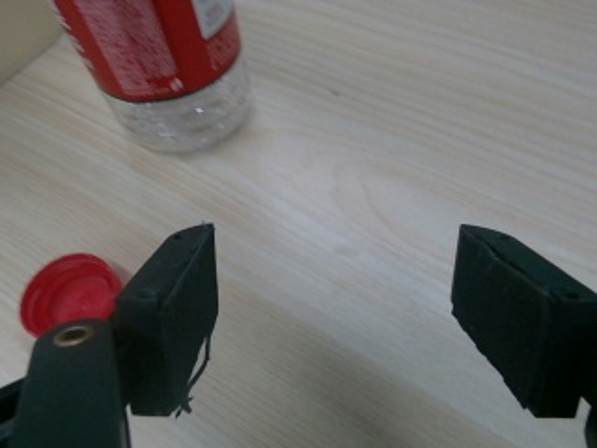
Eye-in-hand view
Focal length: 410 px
Q: Depth-wise, which is further back, the cap near (66, 292) or the spot at pixel (407, 118)?
A: The spot at pixel (407, 118).
Q: Depth-wise, which is further back, the spot at pixel (333, 430) or the spot at pixel (150, 409)?
A: The spot at pixel (333, 430).
Q: Depth-wise, which is further back, the spot at pixel (435, 107) or the spot at pixel (237, 294)?
A: The spot at pixel (435, 107).
Q: Taking 10 centimeters as the threshold, is the spot at pixel (528, 56) beyond it from the camera?
A: Yes.
Q: Work out how far the spot at pixel (305, 45) is from the camera's viewpoint.
A: 22.3 centimeters.
Q: what is distance between the spot at pixel (333, 430) and the cap near (66, 292)
A: 10.6 centimeters.
Q: Measure the straight-line distance from the spot at pixel (150, 409) to the spot at pixel (237, 294).
A: 8.1 centimeters.
